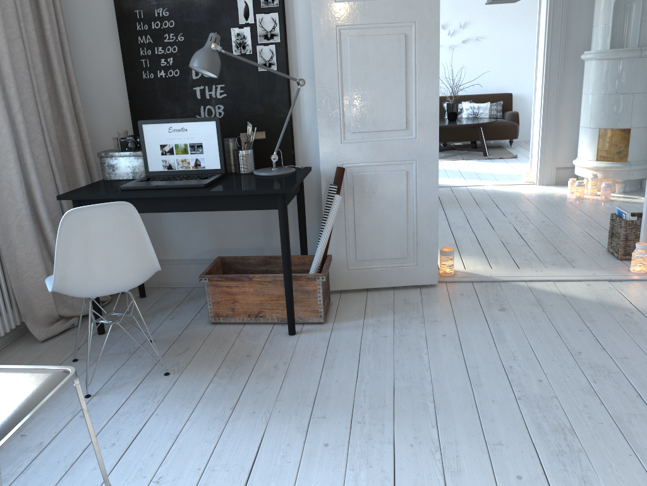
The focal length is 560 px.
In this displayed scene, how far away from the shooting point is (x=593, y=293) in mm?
3141

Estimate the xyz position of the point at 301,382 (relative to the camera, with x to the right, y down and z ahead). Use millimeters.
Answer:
(-96, 551, 2391)

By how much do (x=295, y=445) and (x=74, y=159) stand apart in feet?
6.88

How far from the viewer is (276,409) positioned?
2208 mm

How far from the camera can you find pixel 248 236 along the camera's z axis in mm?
3487

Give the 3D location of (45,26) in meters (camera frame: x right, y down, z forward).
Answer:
(-1.46, -1.18, 2.93)

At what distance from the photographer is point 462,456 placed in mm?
1874

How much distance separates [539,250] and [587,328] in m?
1.28

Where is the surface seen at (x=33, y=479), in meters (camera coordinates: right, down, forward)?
(-0.97, 0.76, 1.88)

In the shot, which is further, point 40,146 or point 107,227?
point 40,146

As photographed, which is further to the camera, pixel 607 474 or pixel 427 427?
pixel 427 427

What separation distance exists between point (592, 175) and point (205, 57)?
420 centimetres

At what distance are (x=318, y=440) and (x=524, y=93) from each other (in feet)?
29.5

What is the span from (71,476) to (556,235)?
12.0 ft

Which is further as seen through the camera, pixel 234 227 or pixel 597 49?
pixel 597 49

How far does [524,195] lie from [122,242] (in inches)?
175

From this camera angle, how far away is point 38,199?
9.19 ft

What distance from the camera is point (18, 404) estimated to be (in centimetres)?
148

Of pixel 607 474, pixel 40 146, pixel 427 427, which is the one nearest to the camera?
pixel 607 474

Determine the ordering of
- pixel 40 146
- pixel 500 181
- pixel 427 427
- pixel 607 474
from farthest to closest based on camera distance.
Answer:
pixel 500 181, pixel 40 146, pixel 427 427, pixel 607 474

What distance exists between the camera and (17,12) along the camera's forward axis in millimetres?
2752

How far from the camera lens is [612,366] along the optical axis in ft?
7.83

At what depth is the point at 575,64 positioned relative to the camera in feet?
18.8
